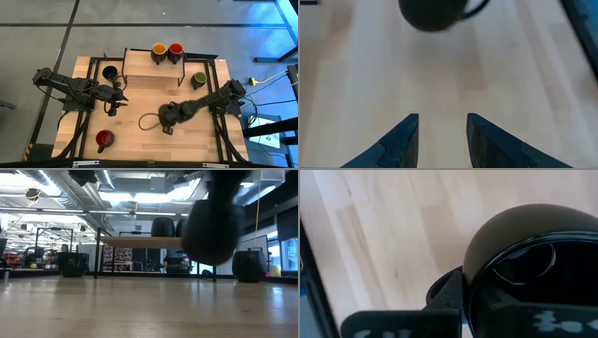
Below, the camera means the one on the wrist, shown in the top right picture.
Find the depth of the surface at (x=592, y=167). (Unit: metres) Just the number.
0.341

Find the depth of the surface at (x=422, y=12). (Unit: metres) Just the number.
0.293

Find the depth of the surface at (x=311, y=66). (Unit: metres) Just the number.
0.364

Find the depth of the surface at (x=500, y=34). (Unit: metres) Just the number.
0.439

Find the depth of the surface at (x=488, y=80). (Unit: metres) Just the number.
0.388

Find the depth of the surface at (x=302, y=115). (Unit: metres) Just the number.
0.322

